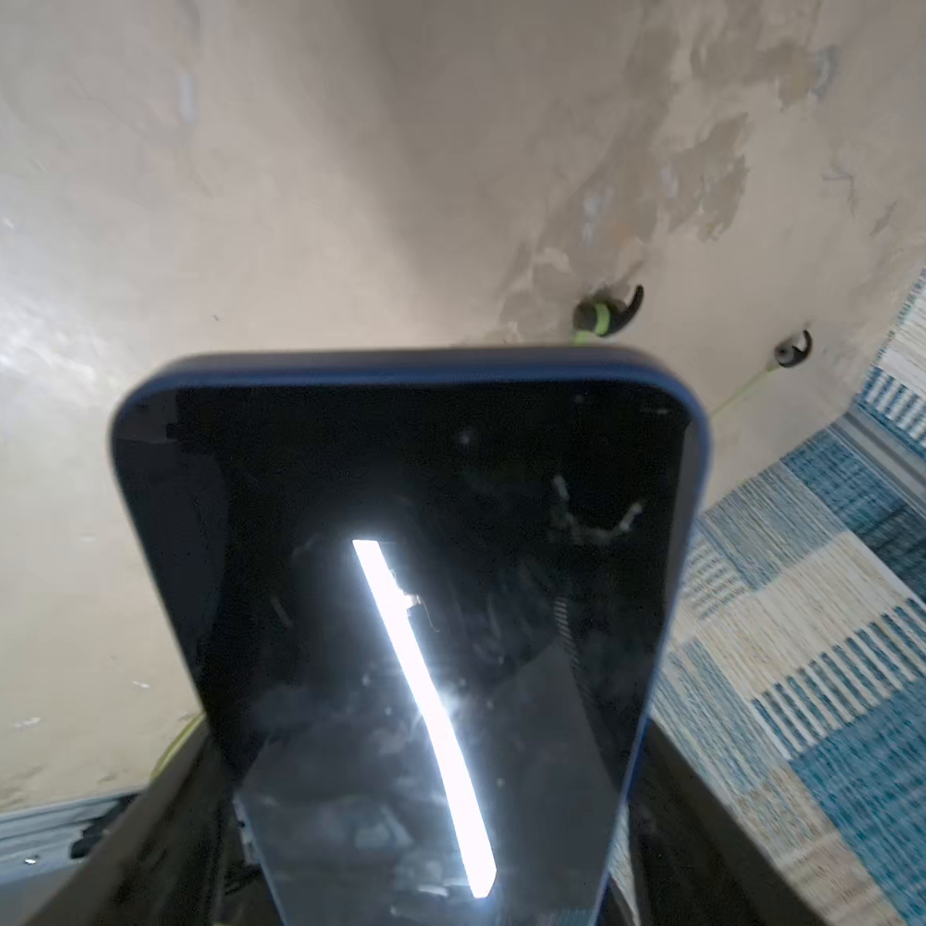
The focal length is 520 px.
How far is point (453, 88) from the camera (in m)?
0.139
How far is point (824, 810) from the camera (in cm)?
54.0
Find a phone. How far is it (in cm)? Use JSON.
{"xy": [478, 484], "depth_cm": 6.4}
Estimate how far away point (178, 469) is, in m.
0.065
